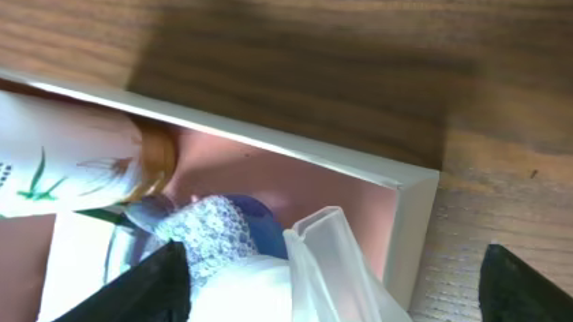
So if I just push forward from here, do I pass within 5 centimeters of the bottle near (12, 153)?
nope
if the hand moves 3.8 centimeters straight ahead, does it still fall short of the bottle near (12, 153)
yep
